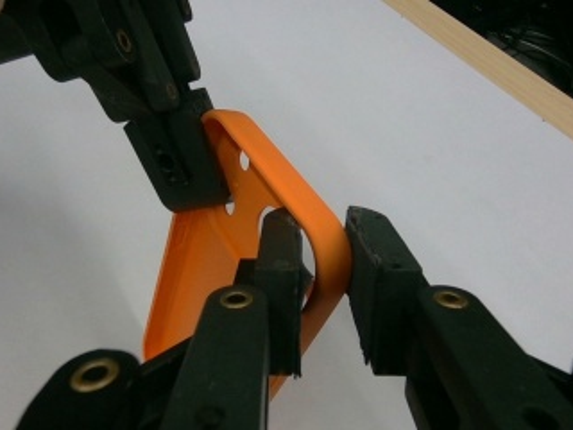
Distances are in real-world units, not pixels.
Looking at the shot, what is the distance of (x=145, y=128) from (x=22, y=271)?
17.9cm

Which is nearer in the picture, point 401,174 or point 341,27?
point 401,174

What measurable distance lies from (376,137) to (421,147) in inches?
1.55

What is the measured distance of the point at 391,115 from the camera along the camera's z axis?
0.354 m

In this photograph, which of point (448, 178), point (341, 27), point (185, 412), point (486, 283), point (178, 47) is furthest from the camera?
point (341, 27)

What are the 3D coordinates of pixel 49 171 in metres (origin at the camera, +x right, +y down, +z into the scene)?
(-0.172, -0.032, 0.282)

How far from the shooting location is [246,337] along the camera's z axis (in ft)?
0.193

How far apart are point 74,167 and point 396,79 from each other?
300 mm

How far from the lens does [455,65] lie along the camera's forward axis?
40.8 cm

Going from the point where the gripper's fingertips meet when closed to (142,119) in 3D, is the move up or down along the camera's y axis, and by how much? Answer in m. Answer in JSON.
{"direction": "up", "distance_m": 0.035}

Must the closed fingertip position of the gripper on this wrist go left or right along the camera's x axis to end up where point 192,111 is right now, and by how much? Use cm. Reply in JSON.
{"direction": "left", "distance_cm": 3.8}

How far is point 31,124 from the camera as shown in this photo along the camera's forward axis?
0.306 meters

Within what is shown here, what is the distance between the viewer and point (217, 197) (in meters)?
0.123

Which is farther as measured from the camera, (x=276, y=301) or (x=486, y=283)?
(x=486, y=283)

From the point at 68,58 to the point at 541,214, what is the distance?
0.334 metres

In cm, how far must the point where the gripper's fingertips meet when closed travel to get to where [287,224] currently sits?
2.3

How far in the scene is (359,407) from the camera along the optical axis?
0.701 ft

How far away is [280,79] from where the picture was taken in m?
0.366

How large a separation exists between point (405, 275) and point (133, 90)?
0.276 ft

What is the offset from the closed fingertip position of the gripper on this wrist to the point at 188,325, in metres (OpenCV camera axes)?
(-0.054, 0.043, 0.063)

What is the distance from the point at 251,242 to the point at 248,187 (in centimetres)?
1.7

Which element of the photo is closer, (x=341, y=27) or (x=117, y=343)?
(x=117, y=343)

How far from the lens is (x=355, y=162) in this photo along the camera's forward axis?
1.041 ft

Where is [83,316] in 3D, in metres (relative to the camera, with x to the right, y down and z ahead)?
(-0.119, 0.059, 0.227)

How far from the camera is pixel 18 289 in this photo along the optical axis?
0.232 metres

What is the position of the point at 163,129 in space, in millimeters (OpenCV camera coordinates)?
(-38, -26, 121)

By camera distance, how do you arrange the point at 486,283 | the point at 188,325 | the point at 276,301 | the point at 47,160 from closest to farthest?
1. the point at 276,301
2. the point at 188,325
3. the point at 486,283
4. the point at 47,160
